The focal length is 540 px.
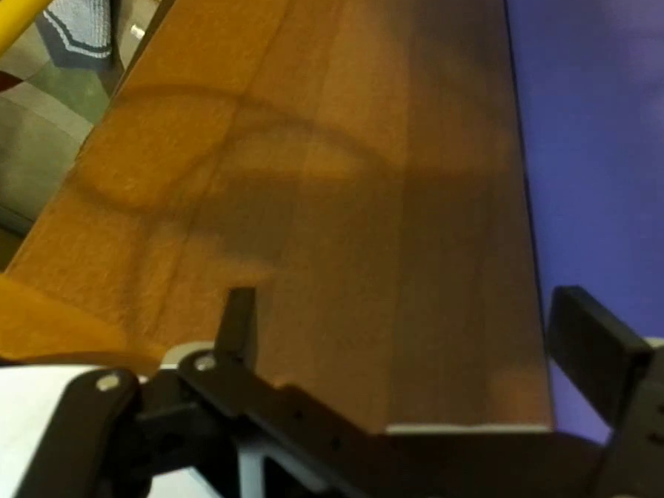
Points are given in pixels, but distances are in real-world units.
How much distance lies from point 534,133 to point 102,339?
573 mm

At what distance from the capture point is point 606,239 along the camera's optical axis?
499mm

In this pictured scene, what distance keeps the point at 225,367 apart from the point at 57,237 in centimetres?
17.1

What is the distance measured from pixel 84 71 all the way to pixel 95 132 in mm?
1745

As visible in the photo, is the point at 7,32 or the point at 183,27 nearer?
the point at 183,27

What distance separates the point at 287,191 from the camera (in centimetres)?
35.7

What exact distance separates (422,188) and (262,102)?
0.513 feet

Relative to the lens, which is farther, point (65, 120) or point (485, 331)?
point (65, 120)

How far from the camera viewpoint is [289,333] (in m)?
0.304

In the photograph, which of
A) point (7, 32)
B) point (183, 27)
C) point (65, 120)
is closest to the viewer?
point (183, 27)

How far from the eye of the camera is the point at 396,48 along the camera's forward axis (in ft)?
1.851

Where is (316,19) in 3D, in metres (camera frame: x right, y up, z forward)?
(-0.014, 0.210, 0.495)

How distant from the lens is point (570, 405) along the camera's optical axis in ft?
1.412

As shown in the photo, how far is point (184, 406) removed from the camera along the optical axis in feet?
0.358

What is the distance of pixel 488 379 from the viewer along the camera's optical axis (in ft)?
1.306

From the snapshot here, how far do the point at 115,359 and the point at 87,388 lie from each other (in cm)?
14.0

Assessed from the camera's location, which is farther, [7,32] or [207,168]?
[7,32]

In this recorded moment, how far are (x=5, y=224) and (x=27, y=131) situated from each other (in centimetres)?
60.1

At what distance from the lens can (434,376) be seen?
36.3 cm

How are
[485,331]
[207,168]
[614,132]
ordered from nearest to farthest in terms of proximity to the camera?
[207,168], [485,331], [614,132]

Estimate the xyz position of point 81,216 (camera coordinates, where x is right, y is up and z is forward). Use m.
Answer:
(-0.121, 0.016, 0.257)

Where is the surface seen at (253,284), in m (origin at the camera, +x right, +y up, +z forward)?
(-0.044, -0.020, 0.303)

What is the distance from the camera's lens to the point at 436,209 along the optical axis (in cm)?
46.2
